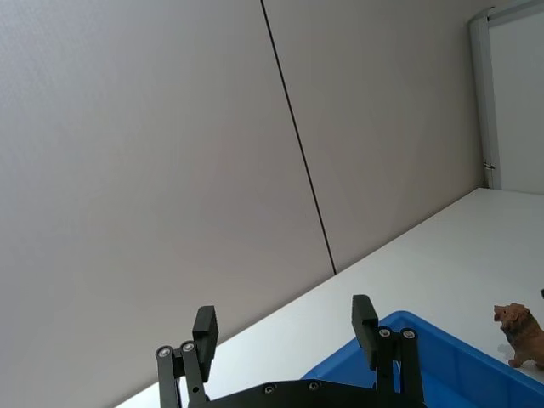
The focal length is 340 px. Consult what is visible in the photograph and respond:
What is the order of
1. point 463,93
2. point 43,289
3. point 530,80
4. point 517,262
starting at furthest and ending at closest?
point 463,93
point 530,80
point 517,262
point 43,289

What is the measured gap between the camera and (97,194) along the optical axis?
0.408 metres

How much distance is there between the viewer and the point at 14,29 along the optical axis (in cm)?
35.2

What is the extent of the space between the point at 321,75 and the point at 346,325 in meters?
0.383

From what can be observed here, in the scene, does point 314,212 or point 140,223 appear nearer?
point 140,223

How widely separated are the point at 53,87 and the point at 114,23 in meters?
0.104

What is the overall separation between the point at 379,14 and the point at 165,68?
379 mm

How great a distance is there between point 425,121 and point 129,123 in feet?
1.767

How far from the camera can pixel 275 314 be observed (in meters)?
0.534

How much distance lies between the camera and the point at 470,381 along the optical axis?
0.308 m

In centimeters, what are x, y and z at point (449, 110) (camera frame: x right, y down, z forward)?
(36.0, -18.2, 68.1)

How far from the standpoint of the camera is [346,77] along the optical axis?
1.828 feet

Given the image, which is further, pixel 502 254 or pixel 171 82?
pixel 502 254

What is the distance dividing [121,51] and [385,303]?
48.9cm

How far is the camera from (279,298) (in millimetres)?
555

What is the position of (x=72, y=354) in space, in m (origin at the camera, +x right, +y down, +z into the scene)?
(-0.251, 0.194, 0.414)

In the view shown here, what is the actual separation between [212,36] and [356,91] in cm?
25.7

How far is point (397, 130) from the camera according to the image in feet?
2.054

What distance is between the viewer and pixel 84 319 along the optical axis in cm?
41.6

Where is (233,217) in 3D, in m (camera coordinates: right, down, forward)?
(-0.059, 0.027, 0.498)

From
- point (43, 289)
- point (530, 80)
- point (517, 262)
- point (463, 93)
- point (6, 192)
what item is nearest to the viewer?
point (6, 192)

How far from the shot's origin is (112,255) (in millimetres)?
424

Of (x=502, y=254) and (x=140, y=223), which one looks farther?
(x=502, y=254)
